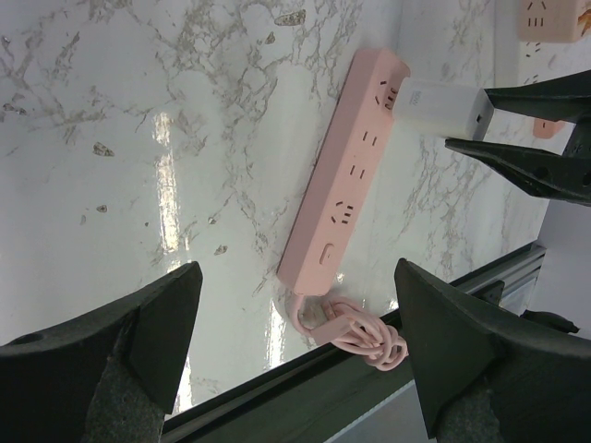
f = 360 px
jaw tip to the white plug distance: 17 centimeters
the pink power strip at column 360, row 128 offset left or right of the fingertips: 5 centimeters to the right
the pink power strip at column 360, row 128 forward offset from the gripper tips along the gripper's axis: 15 centimeters
